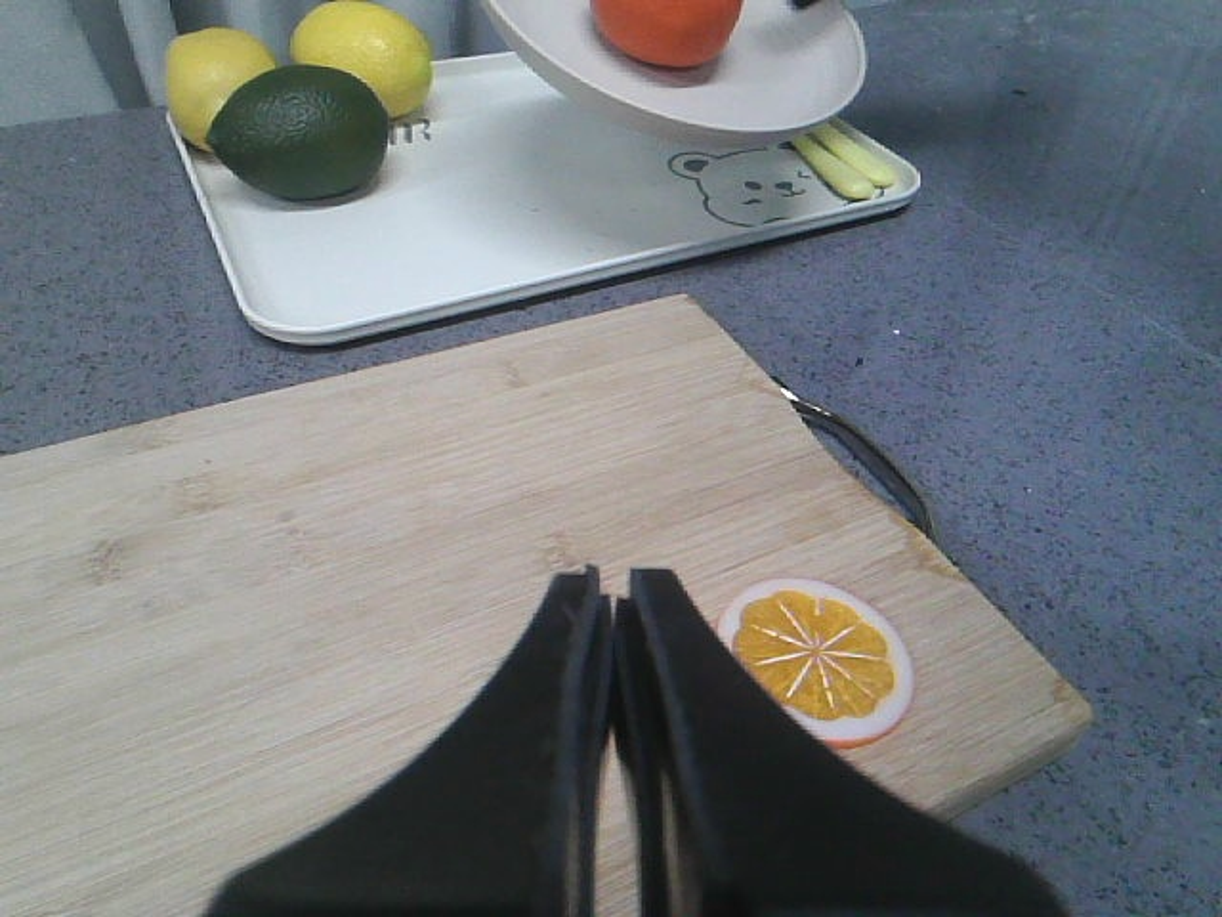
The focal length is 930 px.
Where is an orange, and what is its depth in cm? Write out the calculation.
Location: (673, 33)
Edges: (602, 33), (730, 33)
Apparent span = 730 − 602 = 128 px
True span ≈ 6.0 cm
Distance from the camera = focal length × true span / apparent span = 930 × 6.0 / 128 = 43.6 cm
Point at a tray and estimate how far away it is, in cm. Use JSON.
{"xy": [510, 195], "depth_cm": 51.4}
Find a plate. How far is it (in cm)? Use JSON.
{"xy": [791, 67], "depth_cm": 47.0}
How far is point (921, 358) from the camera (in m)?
0.430
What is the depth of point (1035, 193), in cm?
56.0
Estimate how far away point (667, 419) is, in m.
0.364
